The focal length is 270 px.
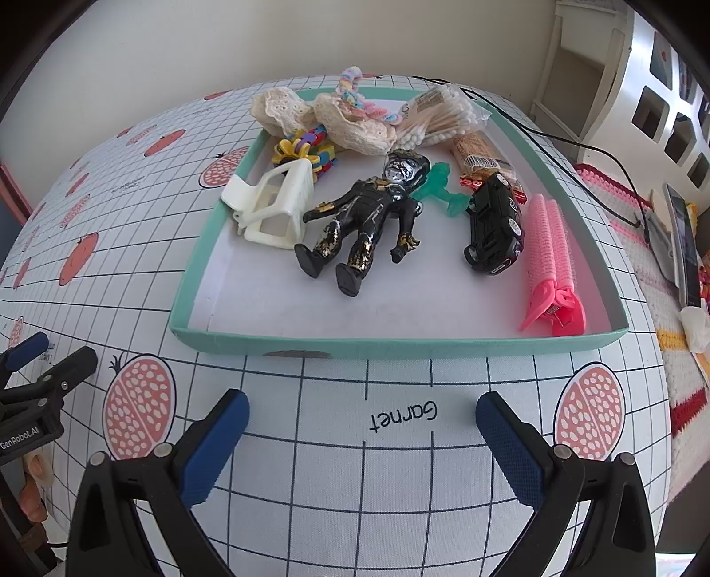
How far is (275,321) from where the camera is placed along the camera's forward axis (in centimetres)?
12.3

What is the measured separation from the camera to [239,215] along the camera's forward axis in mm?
141

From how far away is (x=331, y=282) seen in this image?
0.436 feet

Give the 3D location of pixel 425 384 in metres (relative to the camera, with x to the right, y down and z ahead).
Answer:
(0.029, 0.034, 0.109)

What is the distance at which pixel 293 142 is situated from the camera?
16.1cm

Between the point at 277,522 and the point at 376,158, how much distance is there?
0.742ft

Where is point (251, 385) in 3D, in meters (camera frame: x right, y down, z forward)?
(-0.046, 0.036, 0.110)

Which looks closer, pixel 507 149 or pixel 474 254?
pixel 474 254

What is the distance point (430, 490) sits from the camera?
0.09 meters

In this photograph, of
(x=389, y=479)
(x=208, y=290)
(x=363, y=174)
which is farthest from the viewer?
(x=363, y=174)

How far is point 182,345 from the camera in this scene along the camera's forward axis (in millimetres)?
120

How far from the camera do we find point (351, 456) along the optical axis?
9.5 cm

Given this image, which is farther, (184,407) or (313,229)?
(313,229)

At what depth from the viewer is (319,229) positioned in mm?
150

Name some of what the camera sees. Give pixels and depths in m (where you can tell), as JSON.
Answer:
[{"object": "phone", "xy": [684, 240]}, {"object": "teal tray", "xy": [400, 347], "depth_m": 0.101}, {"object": "cream plastic holder", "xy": [274, 204], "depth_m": 0.132}, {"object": "black toy car", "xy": [495, 227], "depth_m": 0.123}, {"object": "gridded tablecloth", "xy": [364, 448], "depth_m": 0.097}, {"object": "pink hair clip", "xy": [553, 266], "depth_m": 0.114}]

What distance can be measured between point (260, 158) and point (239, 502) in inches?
8.23

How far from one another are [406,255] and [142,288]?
166 millimetres

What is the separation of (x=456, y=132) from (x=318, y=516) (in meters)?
0.24
